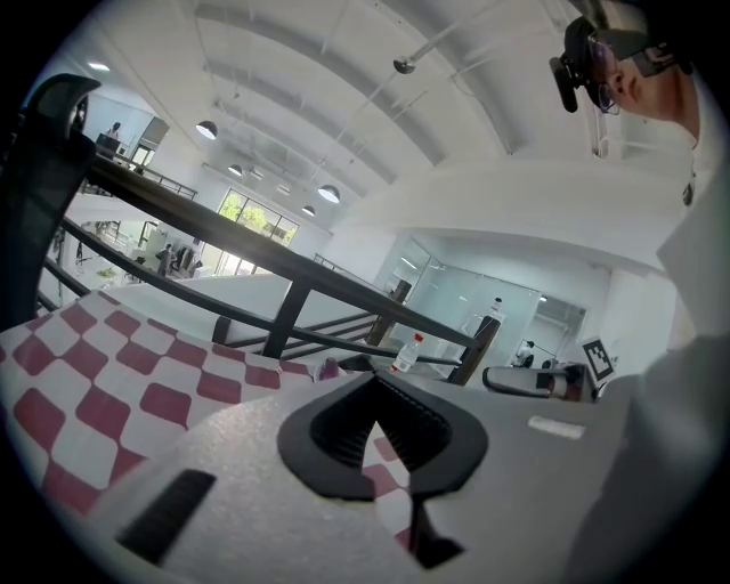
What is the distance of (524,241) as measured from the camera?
5.002 feet

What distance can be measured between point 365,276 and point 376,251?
0.644 metres

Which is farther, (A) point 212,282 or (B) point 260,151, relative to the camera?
(B) point 260,151

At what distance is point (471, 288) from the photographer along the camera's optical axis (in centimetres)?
384.3

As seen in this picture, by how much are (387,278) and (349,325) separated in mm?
1688

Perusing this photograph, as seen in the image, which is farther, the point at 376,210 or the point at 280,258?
the point at 376,210

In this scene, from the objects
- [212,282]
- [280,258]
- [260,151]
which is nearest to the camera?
[280,258]

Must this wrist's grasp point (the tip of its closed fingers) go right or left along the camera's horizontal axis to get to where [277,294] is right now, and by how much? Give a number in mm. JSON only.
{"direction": "left", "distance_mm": 1058}

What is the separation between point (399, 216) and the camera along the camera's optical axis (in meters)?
3.364

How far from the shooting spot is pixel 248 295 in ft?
5.492

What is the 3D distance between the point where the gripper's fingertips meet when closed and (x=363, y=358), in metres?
2.556

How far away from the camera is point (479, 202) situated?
2.028 metres

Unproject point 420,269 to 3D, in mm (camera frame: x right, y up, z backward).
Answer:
(1369, 603, -4508)

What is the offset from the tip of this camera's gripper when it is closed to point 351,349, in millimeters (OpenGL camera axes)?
(-81, -190, -599)

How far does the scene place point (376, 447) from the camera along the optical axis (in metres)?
0.327

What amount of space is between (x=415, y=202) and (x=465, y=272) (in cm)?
221.0

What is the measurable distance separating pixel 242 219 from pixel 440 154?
580.4 centimetres

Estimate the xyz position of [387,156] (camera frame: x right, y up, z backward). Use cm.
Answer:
(40.7, 307.0, -331.7)

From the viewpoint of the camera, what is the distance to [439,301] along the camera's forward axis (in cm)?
437.3

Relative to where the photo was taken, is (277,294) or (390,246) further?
(390,246)

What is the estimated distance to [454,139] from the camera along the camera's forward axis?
2.256 m

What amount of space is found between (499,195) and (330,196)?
3160mm

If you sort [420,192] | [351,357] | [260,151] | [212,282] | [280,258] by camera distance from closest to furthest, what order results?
[280,258], [212,282], [351,357], [420,192], [260,151]

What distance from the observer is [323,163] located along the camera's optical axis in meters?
3.965

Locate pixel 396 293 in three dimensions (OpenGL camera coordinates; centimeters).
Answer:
(43.0, -2.4, -271.5)

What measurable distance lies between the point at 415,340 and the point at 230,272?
5783mm

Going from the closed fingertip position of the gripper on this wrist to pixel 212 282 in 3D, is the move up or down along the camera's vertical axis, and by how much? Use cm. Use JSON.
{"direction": "up", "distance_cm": 16.0}
